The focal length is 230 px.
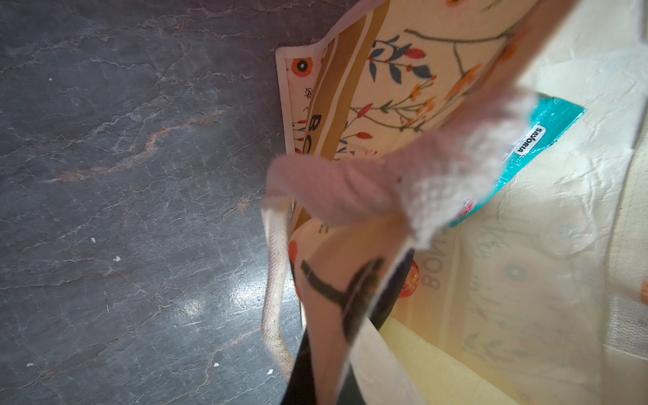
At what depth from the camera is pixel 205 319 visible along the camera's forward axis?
299mm

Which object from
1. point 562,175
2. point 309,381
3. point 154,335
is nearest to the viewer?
point 309,381

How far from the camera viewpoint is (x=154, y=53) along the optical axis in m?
0.237

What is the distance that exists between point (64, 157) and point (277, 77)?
23.2 centimetres

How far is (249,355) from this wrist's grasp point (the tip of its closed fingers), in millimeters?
299

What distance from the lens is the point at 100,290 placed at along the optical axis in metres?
0.256

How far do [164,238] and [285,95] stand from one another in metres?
0.216

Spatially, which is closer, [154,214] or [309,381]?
[309,381]

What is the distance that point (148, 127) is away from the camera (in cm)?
24.6

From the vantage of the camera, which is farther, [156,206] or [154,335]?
[154,335]

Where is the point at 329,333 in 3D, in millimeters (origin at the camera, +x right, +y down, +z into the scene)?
(3, 41, 76)

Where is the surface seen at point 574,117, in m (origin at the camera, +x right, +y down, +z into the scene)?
(0.209, -0.065, 0.187)

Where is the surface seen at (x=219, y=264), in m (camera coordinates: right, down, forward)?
(-0.131, 0.076, 0.293)

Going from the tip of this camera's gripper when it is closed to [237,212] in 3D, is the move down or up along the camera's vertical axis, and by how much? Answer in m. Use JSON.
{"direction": "up", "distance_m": 0.038}

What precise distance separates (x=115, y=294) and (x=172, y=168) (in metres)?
0.150

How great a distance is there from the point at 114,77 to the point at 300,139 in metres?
0.199

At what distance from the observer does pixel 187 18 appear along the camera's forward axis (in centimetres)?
24.1

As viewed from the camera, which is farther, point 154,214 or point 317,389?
point 154,214

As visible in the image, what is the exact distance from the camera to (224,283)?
0.981ft

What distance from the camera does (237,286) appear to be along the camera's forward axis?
12.02 inches

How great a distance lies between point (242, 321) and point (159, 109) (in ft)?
0.876

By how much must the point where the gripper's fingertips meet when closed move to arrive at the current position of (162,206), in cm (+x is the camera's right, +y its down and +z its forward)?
(-18.2, -4.5, 16.8)

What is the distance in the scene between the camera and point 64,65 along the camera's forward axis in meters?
0.217

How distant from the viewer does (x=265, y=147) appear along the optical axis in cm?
28.7

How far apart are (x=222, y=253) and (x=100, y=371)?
186mm

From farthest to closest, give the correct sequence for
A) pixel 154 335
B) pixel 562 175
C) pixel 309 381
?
pixel 154 335 → pixel 562 175 → pixel 309 381

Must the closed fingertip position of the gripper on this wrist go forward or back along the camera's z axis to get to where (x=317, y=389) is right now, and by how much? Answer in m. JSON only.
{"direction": "back", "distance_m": 0.029}
